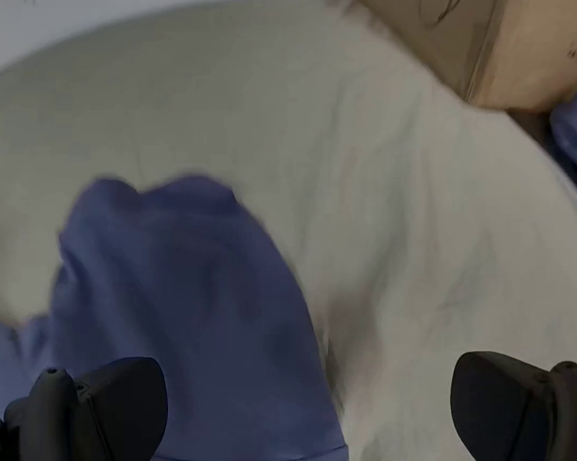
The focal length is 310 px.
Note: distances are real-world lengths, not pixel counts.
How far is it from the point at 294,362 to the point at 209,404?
0.049 metres

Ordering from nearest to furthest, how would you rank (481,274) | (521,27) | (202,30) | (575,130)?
(481,274) → (521,27) → (575,130) → (202,30)

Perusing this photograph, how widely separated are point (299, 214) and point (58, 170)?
25.5cm

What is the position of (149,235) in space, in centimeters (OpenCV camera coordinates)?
(-9.1, 0.4, 18.7)

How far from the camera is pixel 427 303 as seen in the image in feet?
0.554

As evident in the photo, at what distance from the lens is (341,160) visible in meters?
0.242

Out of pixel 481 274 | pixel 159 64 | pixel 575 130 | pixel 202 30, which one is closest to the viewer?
pixel 481 274

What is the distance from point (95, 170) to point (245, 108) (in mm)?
160

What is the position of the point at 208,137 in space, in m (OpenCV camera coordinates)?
(-0.074, -0.084, 0.266)

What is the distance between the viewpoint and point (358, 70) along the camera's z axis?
34.0 centimetres

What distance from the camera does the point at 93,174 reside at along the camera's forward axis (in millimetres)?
248

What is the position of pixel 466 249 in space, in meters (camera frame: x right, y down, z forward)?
(0.123, 0.015, 0.188)

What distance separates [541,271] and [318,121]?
231mm

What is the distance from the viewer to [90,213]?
192mm

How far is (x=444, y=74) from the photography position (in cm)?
33.5

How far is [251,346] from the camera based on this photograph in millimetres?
153

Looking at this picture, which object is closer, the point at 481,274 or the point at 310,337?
the point at 310,337

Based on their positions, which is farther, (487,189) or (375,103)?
(375,103)

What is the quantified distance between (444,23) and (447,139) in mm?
202

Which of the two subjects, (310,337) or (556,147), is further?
(556,147)

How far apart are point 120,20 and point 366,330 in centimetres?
89.6

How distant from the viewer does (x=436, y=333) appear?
0.158m

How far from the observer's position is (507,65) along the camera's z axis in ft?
0.821
